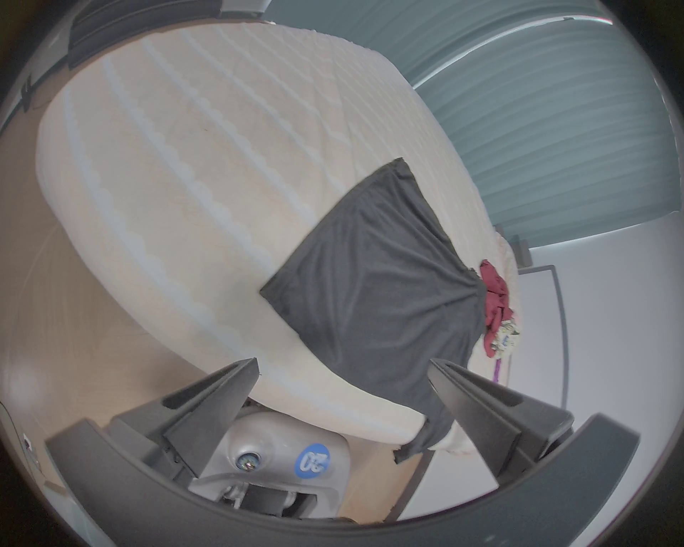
### which is nearer, the surface at column 344, row 241 or the surface at column 451, row 173
Format: JSON
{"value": "surface at column 344, row 241"}

### which is nearer, the surface at column 421, row 122 or the surface at column 294, row 145
Format: JSON
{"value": "surface at column 294, row 145"}

### which is nearer, the surface at column 250, row 206 or the surface at column 503, row 186
Format: JSON
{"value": "surface at column 250, row 206"}

### How far is the surface at column 302, row 222 from where the picture was taken? Give it in millimetres. Format: JSON
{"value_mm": 204}

### How far from the surface at column 294, row 145 is the surface at column 503, row 186? Give it in millimetres. Format: JSON
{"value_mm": 1798}

